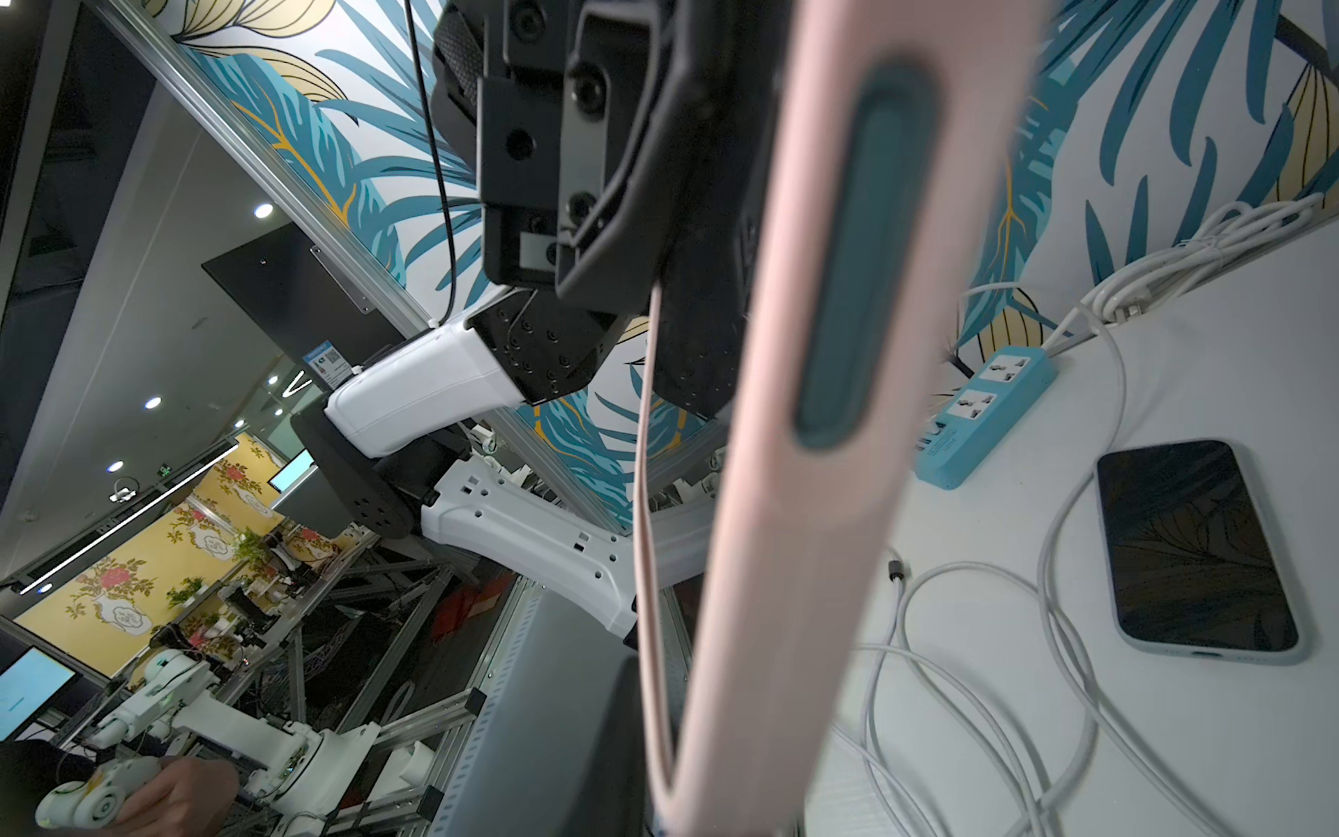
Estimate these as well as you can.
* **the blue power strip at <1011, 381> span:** 17cm
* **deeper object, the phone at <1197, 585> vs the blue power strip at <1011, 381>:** the blue power strip
